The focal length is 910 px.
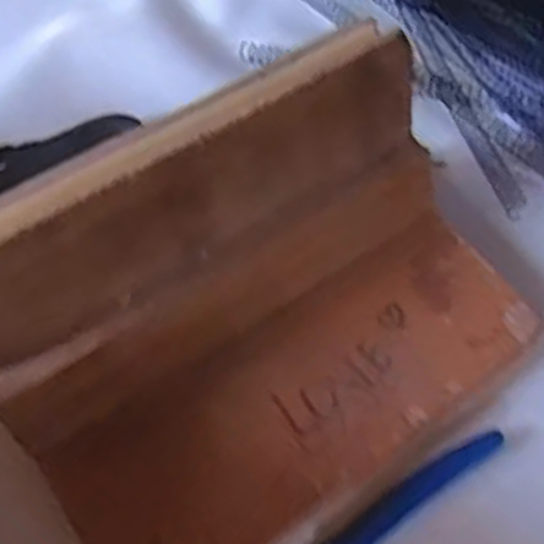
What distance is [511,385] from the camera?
0.41m

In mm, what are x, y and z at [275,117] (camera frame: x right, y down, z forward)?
(1, -61, 360)

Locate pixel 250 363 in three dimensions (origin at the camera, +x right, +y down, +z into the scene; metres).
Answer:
(-0.008, 0.040, 0.422)

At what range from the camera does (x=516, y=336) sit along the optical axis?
1.346 feet

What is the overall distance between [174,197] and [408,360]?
12.9cm

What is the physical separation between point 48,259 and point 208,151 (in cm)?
6.9

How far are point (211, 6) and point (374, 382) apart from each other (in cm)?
27.9

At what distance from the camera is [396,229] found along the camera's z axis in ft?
1.43

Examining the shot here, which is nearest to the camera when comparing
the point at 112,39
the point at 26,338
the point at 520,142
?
the point at 26,338

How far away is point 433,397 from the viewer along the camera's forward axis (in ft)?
1.32

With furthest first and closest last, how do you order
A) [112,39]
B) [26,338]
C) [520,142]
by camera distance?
[112,39] > [520,142] > [26,338]

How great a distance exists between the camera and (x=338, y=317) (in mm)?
429

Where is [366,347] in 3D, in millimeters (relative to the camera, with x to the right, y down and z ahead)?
(43, 33, 417)

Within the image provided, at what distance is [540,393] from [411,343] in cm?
6.3

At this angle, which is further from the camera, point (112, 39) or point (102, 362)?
point (112, 39)

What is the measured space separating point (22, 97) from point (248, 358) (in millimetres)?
224

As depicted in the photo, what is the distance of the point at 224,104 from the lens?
36.2 centimetres

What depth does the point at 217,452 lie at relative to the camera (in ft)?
1.32

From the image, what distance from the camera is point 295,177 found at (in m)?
0.40

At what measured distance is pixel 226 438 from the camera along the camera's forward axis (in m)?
0.41

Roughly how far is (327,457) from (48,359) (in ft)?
0.39

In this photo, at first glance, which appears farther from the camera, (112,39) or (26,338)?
(112,39)
